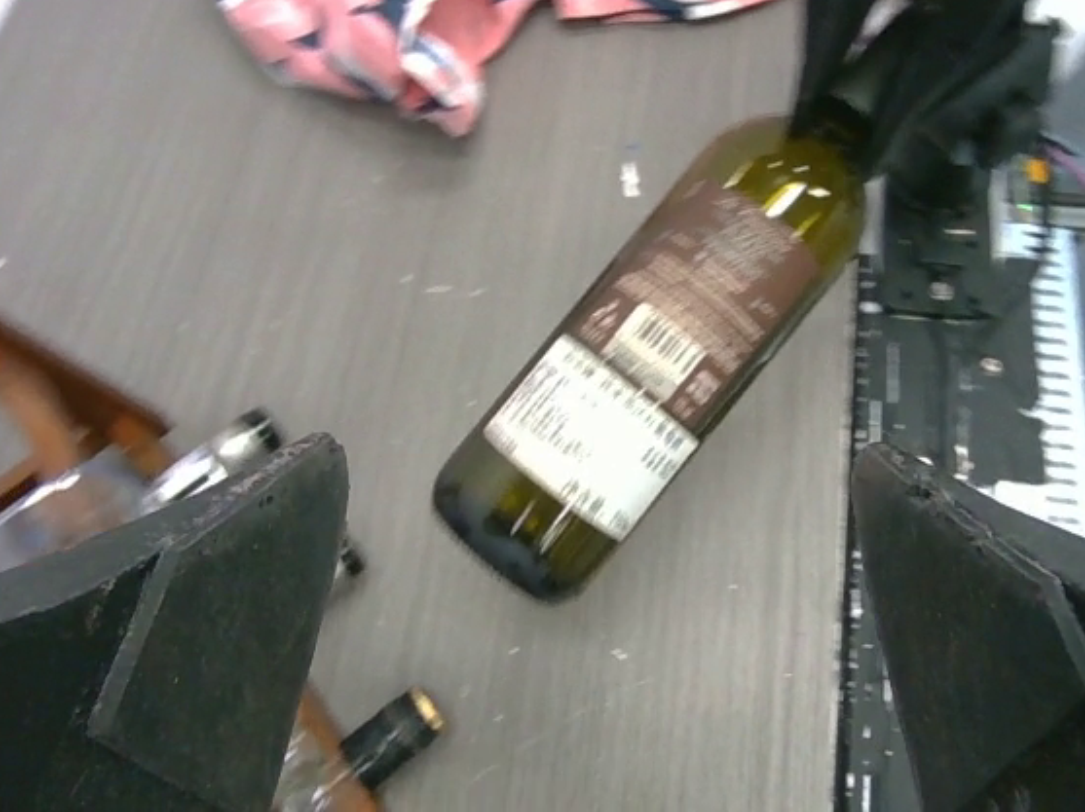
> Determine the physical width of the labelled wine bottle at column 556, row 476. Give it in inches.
2.7 inches wide.
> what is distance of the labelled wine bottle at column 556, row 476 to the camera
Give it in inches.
The camera is 11.7 inches from the labelled wine bottle at column 556, row 476.
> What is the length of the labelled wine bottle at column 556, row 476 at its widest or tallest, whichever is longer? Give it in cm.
Somewhere around 21.9 centimetres.
